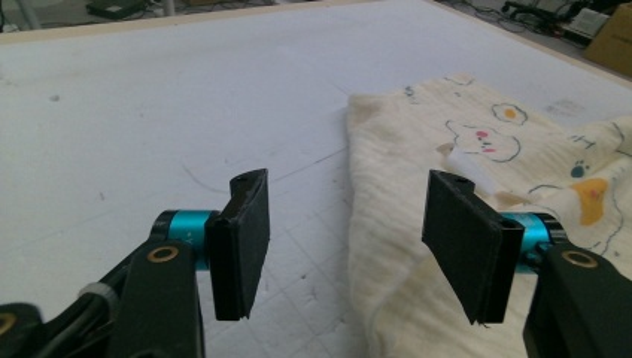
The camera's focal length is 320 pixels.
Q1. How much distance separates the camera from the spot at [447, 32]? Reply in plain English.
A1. In this image, the depth of the spot at [447, 32] is roughly 17.0 inches.

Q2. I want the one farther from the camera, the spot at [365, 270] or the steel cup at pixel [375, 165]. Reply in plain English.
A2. I don't see a steel cup.

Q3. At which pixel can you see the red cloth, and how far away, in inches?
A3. I can't see the red cloth here.

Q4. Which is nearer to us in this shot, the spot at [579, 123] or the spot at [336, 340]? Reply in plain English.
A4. Checking the spot at [579, 123] against the spot at [336, 340], the one with less depth is the spot at [336, 340].

